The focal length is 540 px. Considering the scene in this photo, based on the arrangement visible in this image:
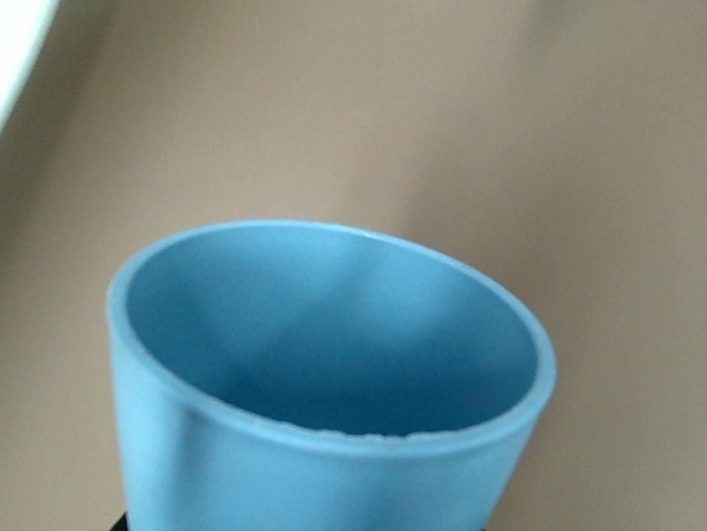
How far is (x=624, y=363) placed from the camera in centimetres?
46.2

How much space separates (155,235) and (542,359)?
15.23 inches

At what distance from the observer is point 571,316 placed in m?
0.46

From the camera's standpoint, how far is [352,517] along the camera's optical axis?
10.7cm

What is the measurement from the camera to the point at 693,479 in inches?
17.98

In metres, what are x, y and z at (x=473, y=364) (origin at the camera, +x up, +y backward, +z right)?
(-0.032, -0.170, 0.038)

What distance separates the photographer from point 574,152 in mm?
475

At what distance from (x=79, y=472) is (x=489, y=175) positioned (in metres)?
0.43

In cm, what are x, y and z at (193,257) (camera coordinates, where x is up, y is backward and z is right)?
(0.2, -15.9, -4.8)

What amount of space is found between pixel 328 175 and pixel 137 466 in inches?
14.31

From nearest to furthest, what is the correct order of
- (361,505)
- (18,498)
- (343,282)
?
(361,505) → (343,282) → (18,498)

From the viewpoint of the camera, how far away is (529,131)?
1.557 ft

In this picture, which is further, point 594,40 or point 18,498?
point 594,40

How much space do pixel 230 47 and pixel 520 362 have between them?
0.41 meters

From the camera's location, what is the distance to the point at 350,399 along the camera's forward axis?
202 mm

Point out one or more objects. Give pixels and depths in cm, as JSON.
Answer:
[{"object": "cup", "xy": [327, 413], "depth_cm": 20.5}]

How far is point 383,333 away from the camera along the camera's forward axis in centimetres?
18.9
